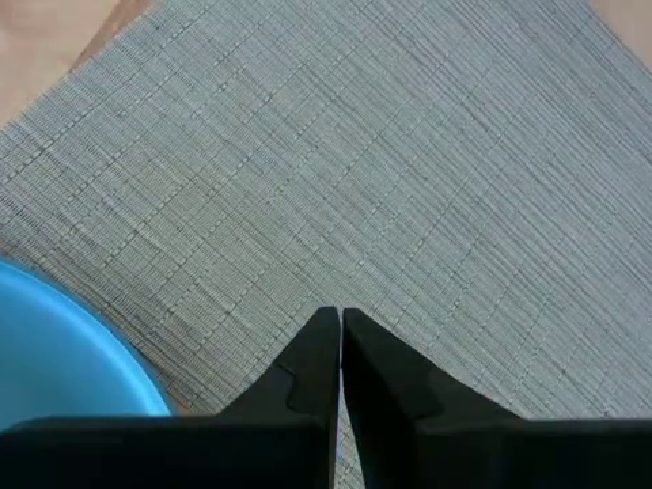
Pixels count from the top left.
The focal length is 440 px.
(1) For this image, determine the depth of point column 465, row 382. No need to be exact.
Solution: I'd estimate 23 cm.
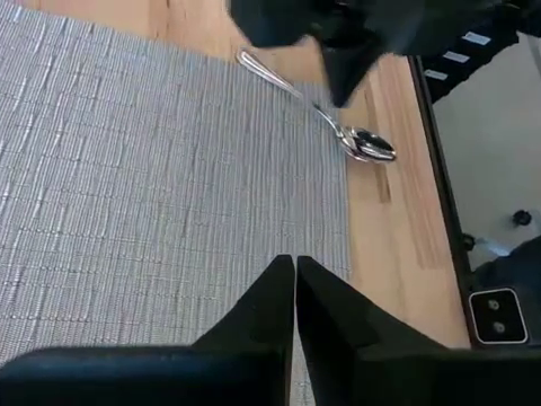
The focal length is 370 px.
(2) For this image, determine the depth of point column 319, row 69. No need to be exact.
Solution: I'd estimate 38 cm.
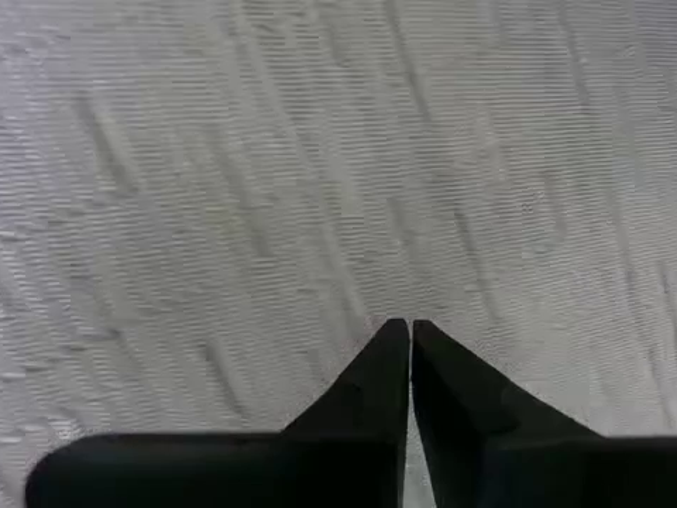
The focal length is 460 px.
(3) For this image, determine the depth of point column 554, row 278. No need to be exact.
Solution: I'd estimate 13 cm.
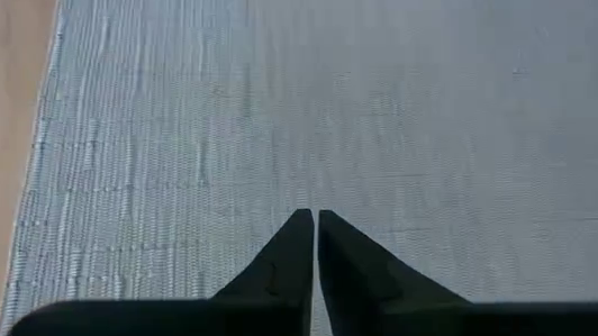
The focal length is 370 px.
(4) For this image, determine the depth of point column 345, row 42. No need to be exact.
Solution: I'd estimate 18 cm.
